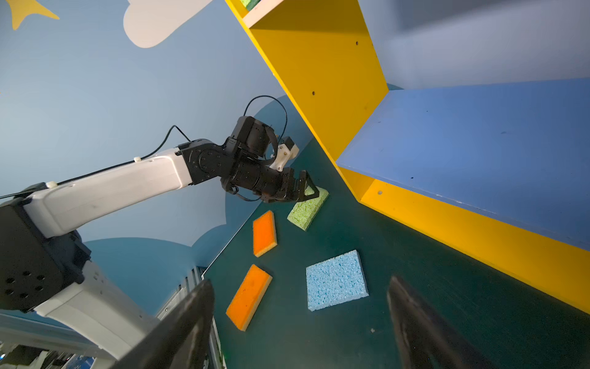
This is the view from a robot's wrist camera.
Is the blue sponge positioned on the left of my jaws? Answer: nope
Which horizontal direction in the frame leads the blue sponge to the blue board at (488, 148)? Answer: right
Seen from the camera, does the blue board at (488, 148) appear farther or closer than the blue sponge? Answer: closer
